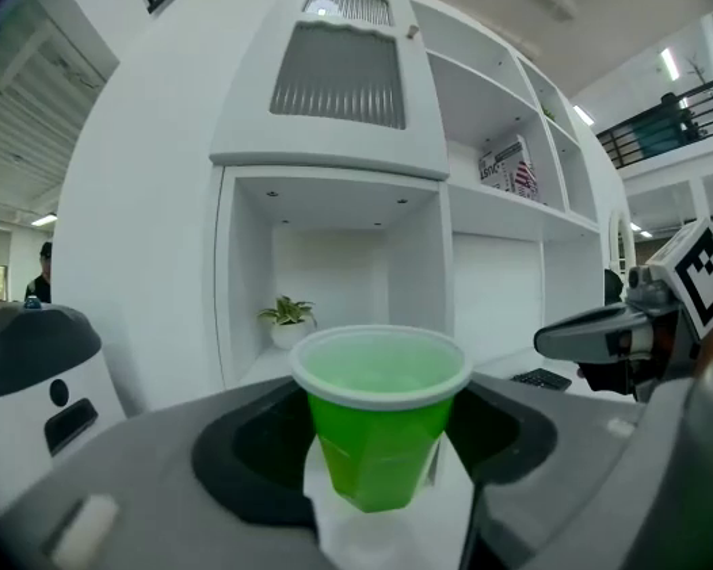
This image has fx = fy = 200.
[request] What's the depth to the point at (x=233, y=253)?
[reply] 209 millimetres
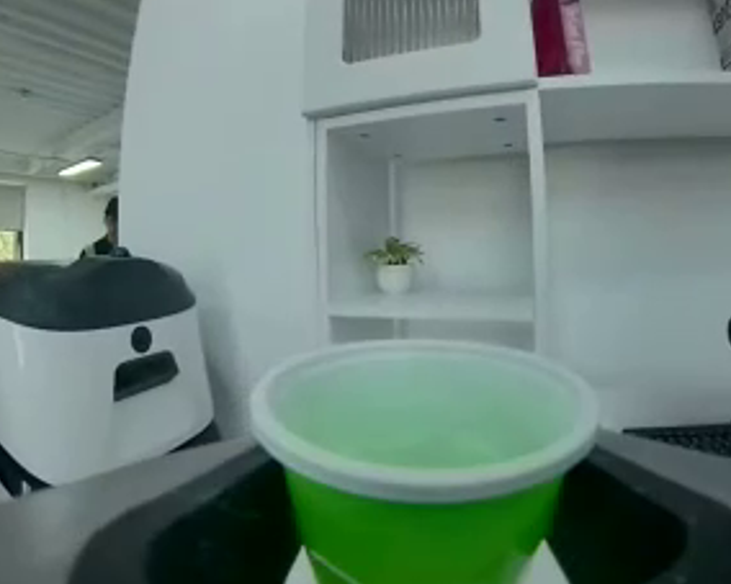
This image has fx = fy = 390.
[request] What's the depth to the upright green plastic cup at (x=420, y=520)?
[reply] 72 millimetres
